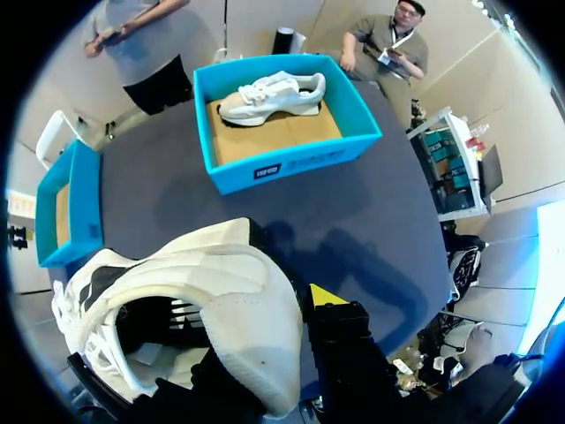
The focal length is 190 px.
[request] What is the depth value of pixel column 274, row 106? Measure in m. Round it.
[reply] The camera is 0.40 meters from pixel column 274, row 106.
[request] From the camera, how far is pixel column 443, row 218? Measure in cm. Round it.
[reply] Approximately 115 centimeters.
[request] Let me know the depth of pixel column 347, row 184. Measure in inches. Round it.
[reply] I'd estimate 19 inches.
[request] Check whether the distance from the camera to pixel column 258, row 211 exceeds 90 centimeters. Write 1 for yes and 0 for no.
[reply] 0
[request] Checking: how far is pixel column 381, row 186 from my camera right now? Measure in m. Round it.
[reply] It's 0.51 meters away.
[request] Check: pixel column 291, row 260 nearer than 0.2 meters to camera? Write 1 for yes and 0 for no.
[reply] 0
